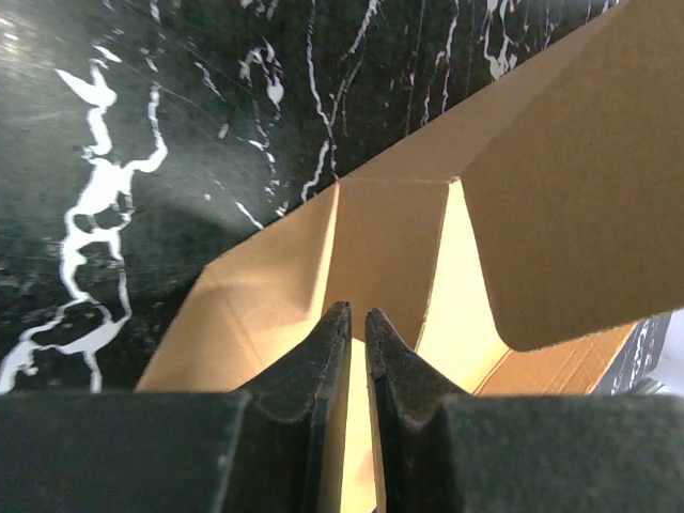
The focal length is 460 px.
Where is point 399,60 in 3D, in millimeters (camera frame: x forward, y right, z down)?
(192, 24, -82)

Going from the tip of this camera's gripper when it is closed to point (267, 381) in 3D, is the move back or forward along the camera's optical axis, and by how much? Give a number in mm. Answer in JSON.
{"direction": "back", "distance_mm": 63}

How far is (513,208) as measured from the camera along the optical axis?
130 millimetres

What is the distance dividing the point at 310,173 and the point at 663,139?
0.12m

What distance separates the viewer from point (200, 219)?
6.09 inches

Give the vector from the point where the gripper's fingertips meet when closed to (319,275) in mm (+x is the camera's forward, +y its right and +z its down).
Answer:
(36, -14, -12)

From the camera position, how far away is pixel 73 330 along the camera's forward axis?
5.46 inches

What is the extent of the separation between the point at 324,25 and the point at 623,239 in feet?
0.40

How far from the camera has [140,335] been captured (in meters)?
0.15

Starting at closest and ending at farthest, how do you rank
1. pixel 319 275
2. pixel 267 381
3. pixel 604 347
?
pixel 267 381 < pixel 319 275 < pixel 604 347

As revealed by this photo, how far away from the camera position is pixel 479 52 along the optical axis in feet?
0.73

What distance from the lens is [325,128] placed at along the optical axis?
0.18 metres

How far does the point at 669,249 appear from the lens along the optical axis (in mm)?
98

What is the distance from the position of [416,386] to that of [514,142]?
82 millimetres

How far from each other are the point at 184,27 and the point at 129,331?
9.4 centimetres

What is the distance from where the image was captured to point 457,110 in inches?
8.43

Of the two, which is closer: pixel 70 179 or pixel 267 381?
pixel 267 381

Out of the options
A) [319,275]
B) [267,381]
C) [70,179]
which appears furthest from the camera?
[319,275]

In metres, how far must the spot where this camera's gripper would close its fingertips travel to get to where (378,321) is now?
0.02

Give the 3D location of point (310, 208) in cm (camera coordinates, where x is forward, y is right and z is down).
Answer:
(18.0, -1.2, -1.8)

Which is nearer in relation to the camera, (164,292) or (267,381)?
(267,381)

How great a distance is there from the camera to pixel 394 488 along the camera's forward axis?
5.7cm

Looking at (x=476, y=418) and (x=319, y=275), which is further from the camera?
(x=319, y=275)

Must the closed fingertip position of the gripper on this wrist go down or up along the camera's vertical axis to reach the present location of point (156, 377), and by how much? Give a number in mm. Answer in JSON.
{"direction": "down", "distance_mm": 22}

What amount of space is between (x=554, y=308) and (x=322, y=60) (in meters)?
0.12

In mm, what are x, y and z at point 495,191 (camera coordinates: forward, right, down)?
(135, 46, -19)

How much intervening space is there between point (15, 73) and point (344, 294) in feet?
0.39
